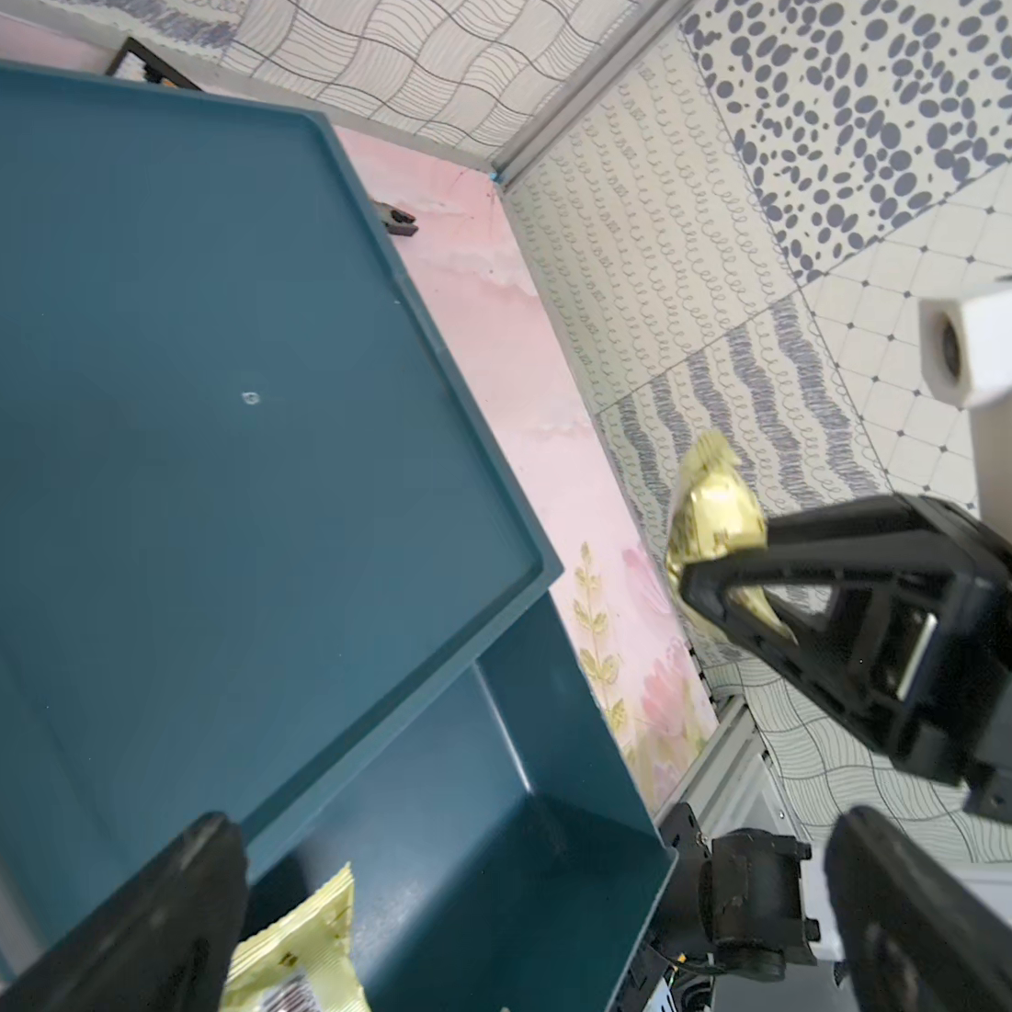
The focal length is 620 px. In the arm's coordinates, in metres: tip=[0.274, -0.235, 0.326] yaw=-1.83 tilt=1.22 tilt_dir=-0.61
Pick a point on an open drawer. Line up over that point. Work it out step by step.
Open drawer: pixel (554, 723)
Going straight down, the gripper lands at: (288, 887)
Offset right in the image ≈ 0.128 m
Offset up in the image ≈ 0.070 m
Image right, in the arm's axes = (cos(yaw), sin(yaw)) = (cos(-1.83), sin(-1.83)) = (-0.256, -0.967)
Image up, in the arm's axes = (-sin(yaw), cos(yaw)) = (0.967, -0.256)
Move = offset right × image right + offset up × image up = 0.128 × (-0.256, -0.967) + 0.070 × (0.967, -0.256) = (0.035, -0.142) m
New position = tip + move = (0.274, -0.235) + (0.035, -0.142) = (0.309, -0.377) m
Distance to move = √(0.035² + (-0.142)²) = 0.146 m
Already lined up (within 0.02 m)? 0.146 ≥ 0.02, so no
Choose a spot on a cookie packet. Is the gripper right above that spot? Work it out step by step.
Cookie packet: pixel (301, 972)
Going straight down, the gripper lands at: (288, 887)
Offset right in the image ≈ 0.032 m
Offset up in the image ≈ -0.016 m
Image right, in the arm's axes = (cos(yaw), sin(yaw)) = (cos(-1.83), sin(-1.83)) = (-0.256, -0.967)
Image up, in the arm's axes = (-sin(yaw), cos(yaw)) = (0.967, -0.256)
Move = offset right × image right + offset up × image up = 0.032 × (-0.256, -0.967) + (-0.016) × (0.967, -0.256) = (-0.024, -0.027) m
New position = tip + move = (0.274, -0.235) + (-0.024, -0.027) = (0.250, -0.262) m
Distance to move = √((-0.024)² + (-0.027)²) = 0.036 m
Lined up (within 0.02 m)? 0.036 ≥ 0.02, so no
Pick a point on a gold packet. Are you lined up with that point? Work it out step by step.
Gold packet: pixel (713, 514)
Going straight down, the gripper lands at: (288, 887)
Offset right in the image ≈ 0.082 m
Offset up in the image ≈ 0.097 m
Image right, in the arm's axes = (cos(yaw), sin(yaw)) = (cos(-1.83), sin(-1.83)) = (-0.256, -0.967)
Image up, in the arm's axes = (-sin(yaw), cos(yaw)) = (0.967, -0.256)
Move = offset right × image right + offset up × image up = 0.082 × (-0.256, -0.967) + 0.097 × (0.967, -0.256) = (0.073, -0.104) m
New position = tip + move = (0.274, -0.235) + (0.073, -0.104) = (0.347, -0.339) m
Distance to move = √(0.073² + (-0.104)²) = 0.127 m
Lined up (within 0.02 m)? 0.127 ≥ 0.02, so no
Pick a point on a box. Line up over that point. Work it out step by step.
Box: pixel (96, 342)
Going straight down, the gripper lands at: (288, 887)
Offset right in the image ≈ -0.082 m
Offset up in the image ≈ 0.109 m
Image right, in the arm's axes = (cos(yaw), sin(yaw)) = (cos(-1.83), sin(-1.83)) = (-0.256, -0.967)
Image up, in the arm's axes = (-sin(yaw), cos(yaw)) = (0.967, -0.256)
Move = offset right × image right + offset up × image up = -0.082 × (-0.256, -0.967) + 0.109 × (0.967, -0.256) = (0.126, 0.051) m
New position = tip + move = (0.274, -0.235) + (0.126, 0.051) = (0.400, -0.184) m
Distance to move = √(0.126² + 0.051²) = 0.136 m
Already lined up (within 0.02 m)? 0.136 ≥ 0.02, so no
